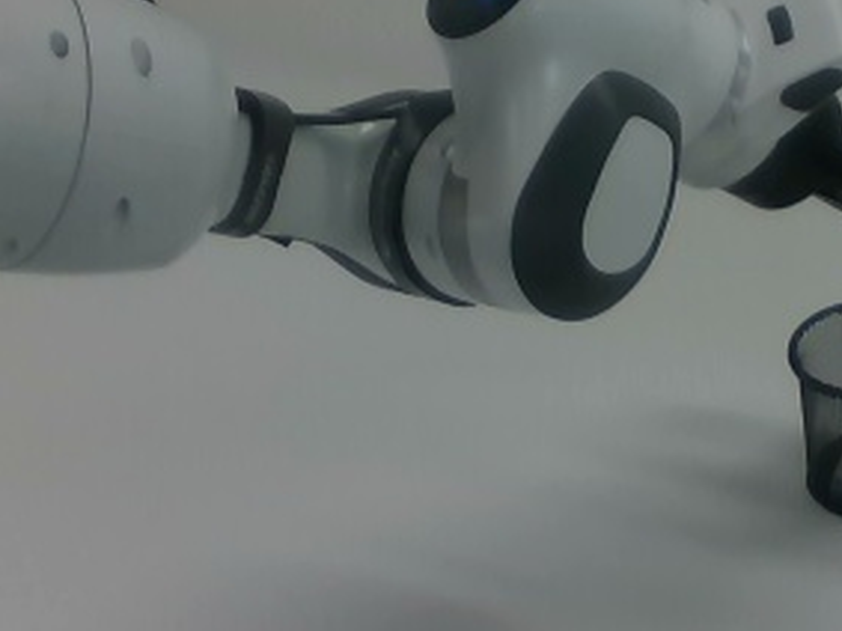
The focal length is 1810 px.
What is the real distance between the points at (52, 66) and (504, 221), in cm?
22.9
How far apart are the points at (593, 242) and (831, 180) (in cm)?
18.9
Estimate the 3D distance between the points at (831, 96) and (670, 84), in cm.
13.3
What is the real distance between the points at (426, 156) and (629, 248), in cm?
10.2
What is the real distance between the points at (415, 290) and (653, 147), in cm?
14.3
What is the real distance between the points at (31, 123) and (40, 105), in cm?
0.7
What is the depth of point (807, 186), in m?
0.915
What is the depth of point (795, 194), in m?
0.918
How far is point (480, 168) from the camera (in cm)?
78.5
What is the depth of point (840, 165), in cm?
91.9
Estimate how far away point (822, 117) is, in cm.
90.6
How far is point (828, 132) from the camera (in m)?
0.909
